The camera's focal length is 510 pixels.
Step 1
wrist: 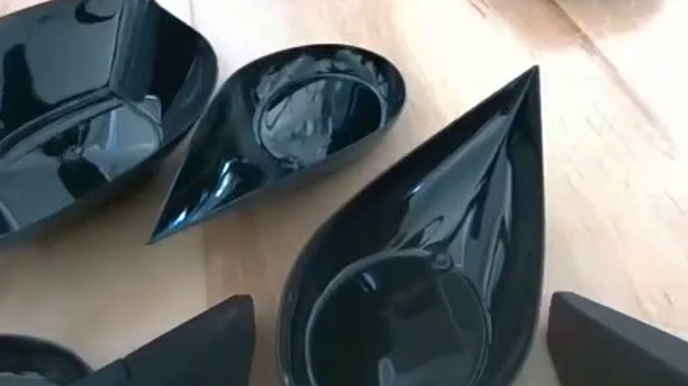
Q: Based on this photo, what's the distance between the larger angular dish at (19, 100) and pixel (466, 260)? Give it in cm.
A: 12
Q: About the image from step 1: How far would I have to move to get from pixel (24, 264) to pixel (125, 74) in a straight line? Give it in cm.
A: 6
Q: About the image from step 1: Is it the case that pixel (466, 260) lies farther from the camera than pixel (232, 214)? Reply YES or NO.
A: NO
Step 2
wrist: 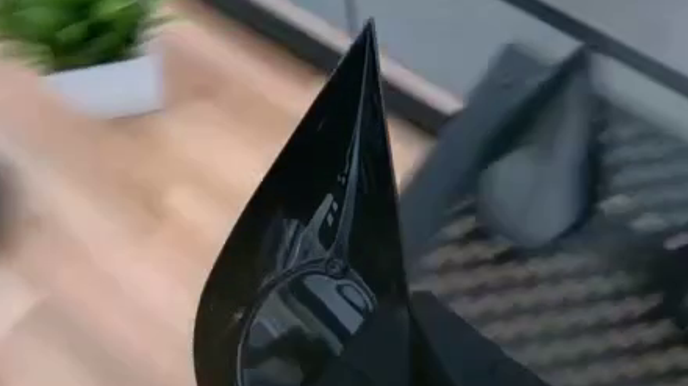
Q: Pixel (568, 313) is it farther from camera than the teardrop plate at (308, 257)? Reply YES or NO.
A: YES
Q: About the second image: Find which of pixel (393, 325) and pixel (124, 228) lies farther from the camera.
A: pixel (124, 228)
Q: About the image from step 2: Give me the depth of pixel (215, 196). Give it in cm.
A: 37
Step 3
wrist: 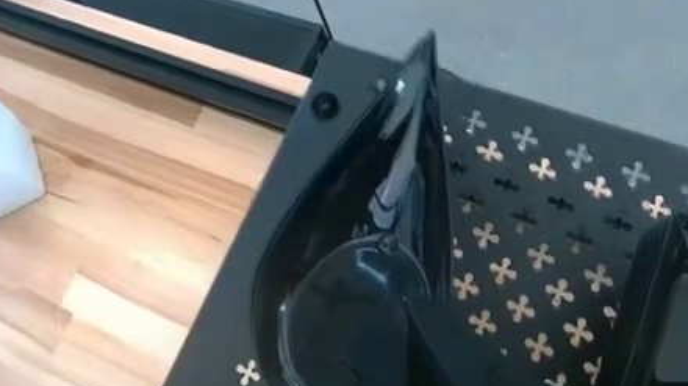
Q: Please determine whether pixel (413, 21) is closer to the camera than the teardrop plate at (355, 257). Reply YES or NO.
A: NO
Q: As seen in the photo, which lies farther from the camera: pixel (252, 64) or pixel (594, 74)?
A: pixel (594, 74)
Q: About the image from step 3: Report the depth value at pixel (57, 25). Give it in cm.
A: 37
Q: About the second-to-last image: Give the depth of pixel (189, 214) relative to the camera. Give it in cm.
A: 36
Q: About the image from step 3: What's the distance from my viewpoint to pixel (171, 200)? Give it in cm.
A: 32
